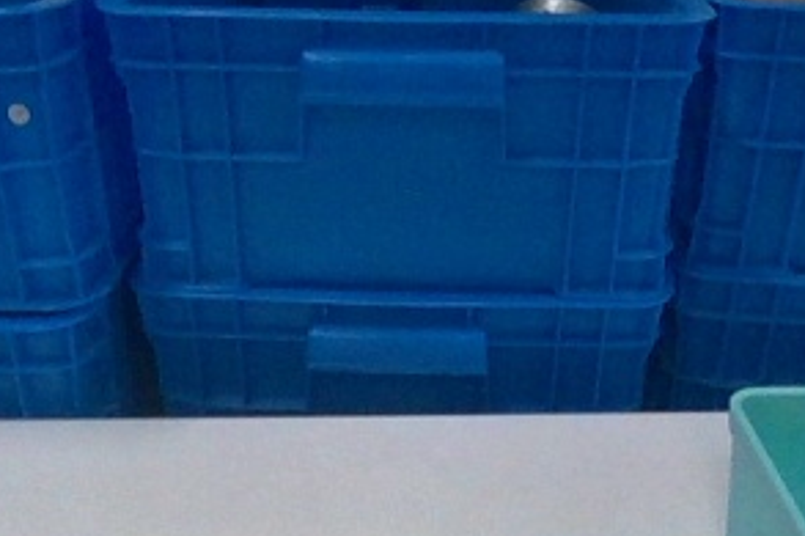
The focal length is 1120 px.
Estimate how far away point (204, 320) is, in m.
0.639
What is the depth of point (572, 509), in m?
0.539
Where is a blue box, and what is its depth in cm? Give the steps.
Pixel: (465, 144)
Opposite edges: (130, 100), (682, 100)
Apparent span = 682 - 130 = 552 px
Physical span ≈ 28.6 cm
Distance from the camera = focal length × physical span / apparent span = 1120 × 28.6 / 552 = 58.0 cm
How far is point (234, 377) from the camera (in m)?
0.661
